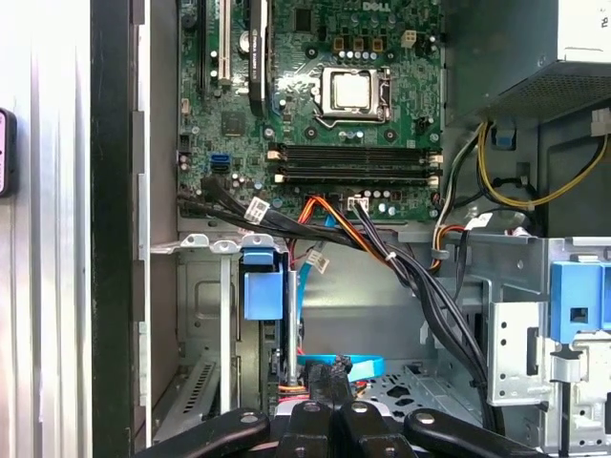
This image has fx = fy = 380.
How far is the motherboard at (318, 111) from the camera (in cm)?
35.7
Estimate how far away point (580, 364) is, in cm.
21.8
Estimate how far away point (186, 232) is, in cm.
34.9
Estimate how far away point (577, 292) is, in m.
0.211
